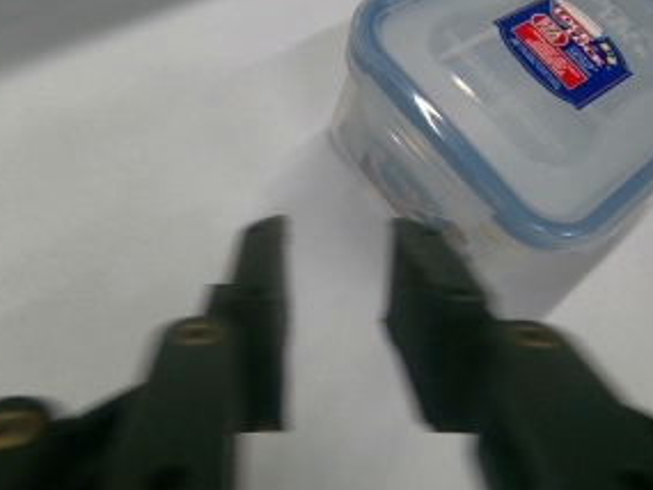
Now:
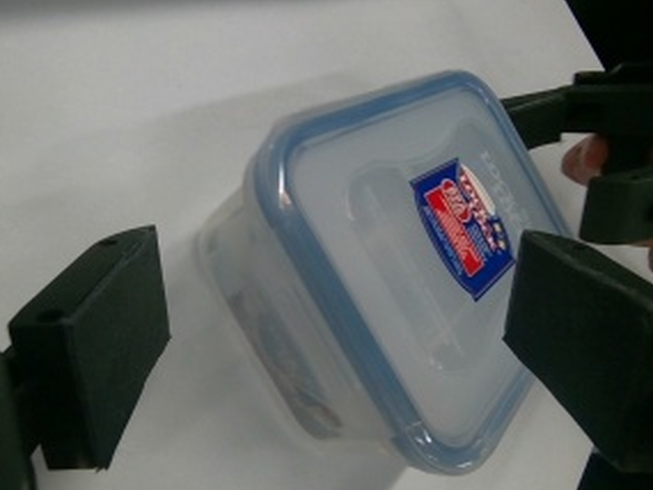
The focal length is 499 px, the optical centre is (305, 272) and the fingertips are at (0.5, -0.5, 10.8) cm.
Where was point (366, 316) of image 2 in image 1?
[457, 125]
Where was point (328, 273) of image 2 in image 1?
[418, 97]
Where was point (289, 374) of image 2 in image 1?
[414, 204]
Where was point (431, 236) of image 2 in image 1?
[522, 61]
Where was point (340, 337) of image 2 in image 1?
[436, 144]
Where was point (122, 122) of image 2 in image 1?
[262, 58]
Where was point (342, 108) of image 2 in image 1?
out of view
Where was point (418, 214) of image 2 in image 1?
[505, 45]
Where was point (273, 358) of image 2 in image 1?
[401, 196]
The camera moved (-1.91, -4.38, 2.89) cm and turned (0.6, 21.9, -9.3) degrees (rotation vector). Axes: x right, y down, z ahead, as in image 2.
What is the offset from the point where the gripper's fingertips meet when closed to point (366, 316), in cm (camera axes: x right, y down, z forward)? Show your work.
Match in image 1: (457, 125)
Lens distortion: small
Without the rotation = (457, 125) rotated by (-0.6, -21.9, 9.3) degrees = (282, 148)
Disparity in y = 148 − 316 = -168 px
Pixels from centre = 148 − 272 = -124 px
Depth = (focal length × move down − pixels from centre × move ahead) ÷ disparity = (499 × (-4.38) − (-124) × 2.89) ÷ (-168) = (-2185.62 − (-358.36)) ÷ (-168) = -1827.26 ÷ (-168) = 10.9 cm
Right of the camera = (x − centre x) × depth ÷ focal length = (366 − 305) × 10.9 ÷ 499 = 1.3 cm
Down from the camera = (y − centre y) × depth ÷ focal length = (316 − 272) × 10.9 ÷ 499 = 1.0 cm
From the fingertips = (right, down, depth) − fingertips = (1.3, 1.0, 10.9) − (0.5, -0.5, 10.8) = (0.8, 1.5, 0.1) cm
Is that point where the fingertips would close? maybe
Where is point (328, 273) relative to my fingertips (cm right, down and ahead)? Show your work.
Match in image 1: (418, 97)
Lens distortion: small
Without the rotation = (418, 97) rotated by (-0.6, -21.9, 9.3) degrees = (251, 111)
Disparity in y = 111 − 273 = -162 px
Pixels from centre = 111 − 272 = -161 px
Depth = (focal length × move down − pixels from centre × move ahead) ÷ disparity = (499 × (-4.38) − (-161) × 2.89) ÷ (-162) = (-2185.62 − (-465.29)) ÷ (-162) = -1720.33 ÷ (-162) = 10.6 cm
Right of the camera = (x − centre x) × depth ÷ focal length = (328 − 305) × 10.6 ÷ 499 = 0.5 cm
Down from the camera = (y − centre y) × depth ÷ focal length = (273 − 272) × 10.6 ÷ 499 = 0.0 cm
From the fingertips = (right, down, depth) − fingertips = (0.5, 0.0, 10.6) − (0.5, -0.5, 10.8) = (0.0, 0.5, -0.2) cm
Is that point where the fingertips would close? yes
